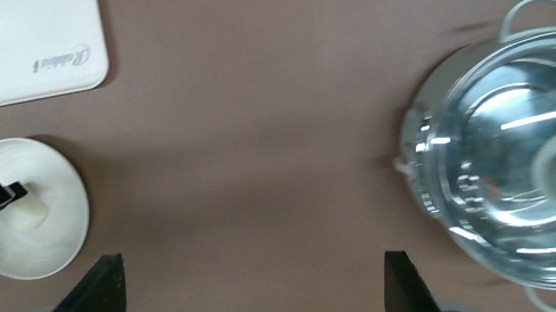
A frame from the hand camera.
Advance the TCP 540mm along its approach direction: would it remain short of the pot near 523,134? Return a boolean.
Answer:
false
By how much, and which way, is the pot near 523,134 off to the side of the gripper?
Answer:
11.1in to the right, approximately.
